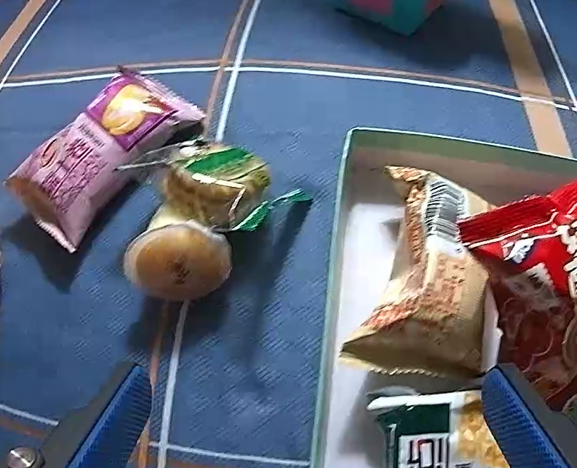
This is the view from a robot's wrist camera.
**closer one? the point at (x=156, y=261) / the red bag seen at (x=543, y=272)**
The red bag seen at (x=543, y=272)

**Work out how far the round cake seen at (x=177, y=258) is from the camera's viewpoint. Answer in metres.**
~0.188m

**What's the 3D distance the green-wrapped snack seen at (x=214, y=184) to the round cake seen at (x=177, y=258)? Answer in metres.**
~0.036m

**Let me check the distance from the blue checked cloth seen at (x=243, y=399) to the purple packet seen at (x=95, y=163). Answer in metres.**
~0.138m

